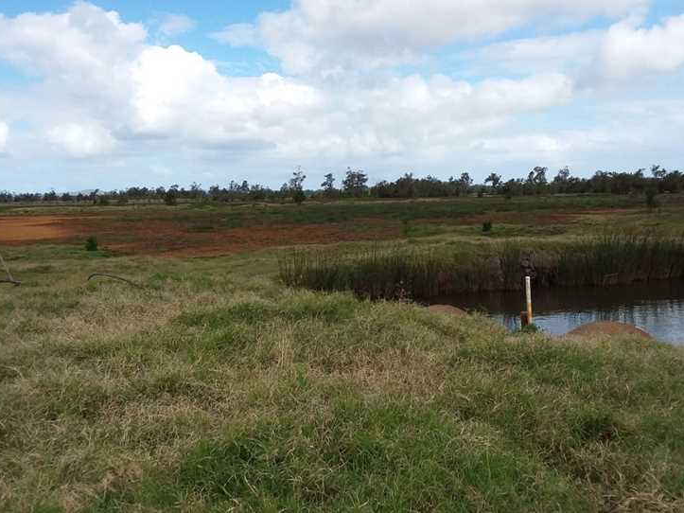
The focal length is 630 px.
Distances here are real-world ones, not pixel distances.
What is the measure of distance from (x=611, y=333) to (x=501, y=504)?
5.98 metres

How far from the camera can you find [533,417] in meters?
4.16

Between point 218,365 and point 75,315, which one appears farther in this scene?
point 75,315

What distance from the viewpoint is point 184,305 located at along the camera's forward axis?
333 inches

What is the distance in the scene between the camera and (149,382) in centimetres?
469

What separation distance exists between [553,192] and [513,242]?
2238 inches

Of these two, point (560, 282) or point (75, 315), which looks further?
point (560, 282)

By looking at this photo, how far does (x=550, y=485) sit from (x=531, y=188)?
70.6 metres

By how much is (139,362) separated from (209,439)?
70.6 inches

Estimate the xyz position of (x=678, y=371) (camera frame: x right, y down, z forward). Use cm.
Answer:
(290, 99, 541)

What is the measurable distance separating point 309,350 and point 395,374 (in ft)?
3.18

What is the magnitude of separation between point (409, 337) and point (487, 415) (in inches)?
76.7

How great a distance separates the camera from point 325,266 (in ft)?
50.6

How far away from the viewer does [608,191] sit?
64.7 metres

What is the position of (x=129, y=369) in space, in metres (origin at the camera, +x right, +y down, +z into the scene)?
(-1.69, 0.90, 5.07)

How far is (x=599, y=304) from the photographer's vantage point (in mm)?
16145

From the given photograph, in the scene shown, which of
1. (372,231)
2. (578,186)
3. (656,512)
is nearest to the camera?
(656,512)

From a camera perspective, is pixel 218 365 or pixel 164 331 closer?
pixel 218 365

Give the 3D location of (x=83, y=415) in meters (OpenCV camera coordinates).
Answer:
(-1.74, 1.07, 4.31)

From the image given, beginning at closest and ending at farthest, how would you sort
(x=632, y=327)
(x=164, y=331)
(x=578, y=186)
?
(x=164, y=331)
(x=632, y=327)
(x=578, y=186)

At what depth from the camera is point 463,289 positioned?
696 inches

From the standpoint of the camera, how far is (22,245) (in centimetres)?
2451

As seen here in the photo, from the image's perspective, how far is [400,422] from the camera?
3.83 metres
